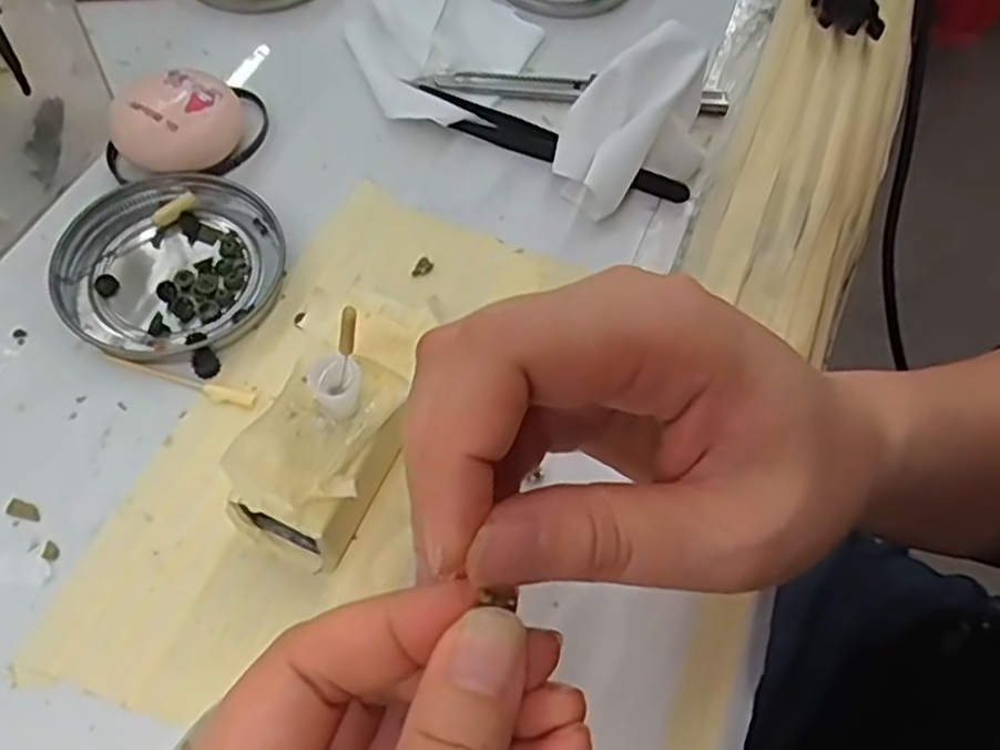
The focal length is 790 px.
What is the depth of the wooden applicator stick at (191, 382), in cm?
26.8
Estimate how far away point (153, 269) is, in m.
0.284
